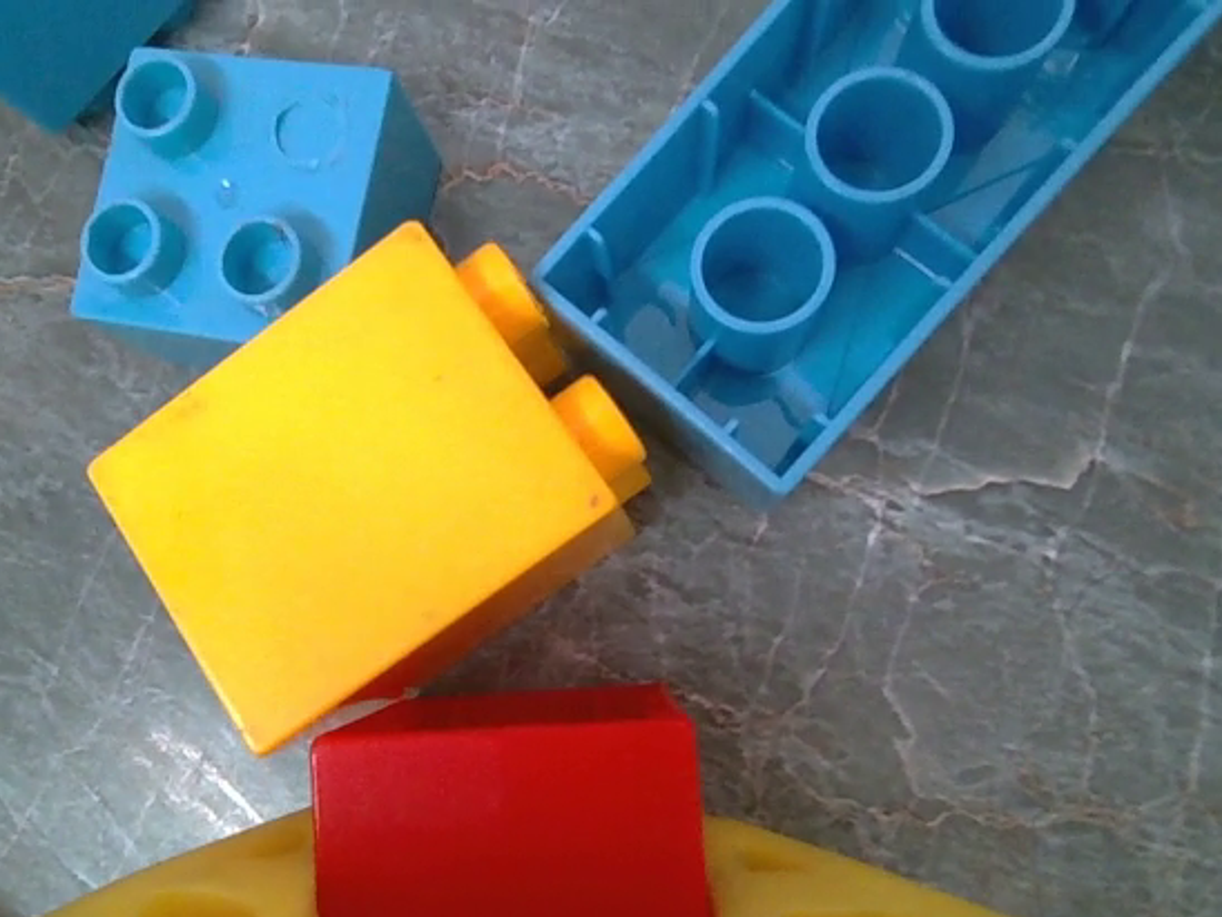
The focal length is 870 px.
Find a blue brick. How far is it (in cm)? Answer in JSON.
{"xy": [255, 172], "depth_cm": 9.3}
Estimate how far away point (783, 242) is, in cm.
8.5
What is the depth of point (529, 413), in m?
0.073
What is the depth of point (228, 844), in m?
0.080
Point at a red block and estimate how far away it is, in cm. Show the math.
Location: (518, 913)
Opposite edges: (317, 898), (706, 876)
Size in pixels = √((706 − 317)² + (898 − 876)²) = 390 px
Physical size ≈ 3.1 cm
Distance from the camera = focal length × physical size ÷ size in pixels = 870 × 3.1 ÷ 390 = 6.9 cm
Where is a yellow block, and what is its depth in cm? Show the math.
Location: (371, 489)
Opposite edges: (177, 624), (558, 352)
Size in pixels = √((558 − 177)² + (624 − 352)²) = 468 px
Physical size ≈ 4.4 cm
Distance from the camera = focal length × physical size ÷ size in pixels = 870 × 4.4 ÷ 468 = 8.2 cm
